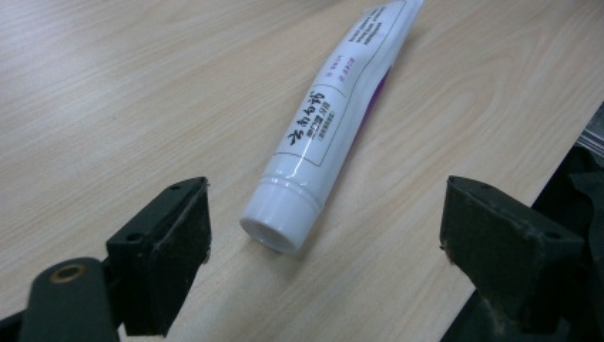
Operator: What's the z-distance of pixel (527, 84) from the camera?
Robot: 8.2 inches.
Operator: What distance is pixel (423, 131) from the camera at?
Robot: 7.0 inches.
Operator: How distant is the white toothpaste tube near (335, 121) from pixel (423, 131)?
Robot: 2.6 inches.
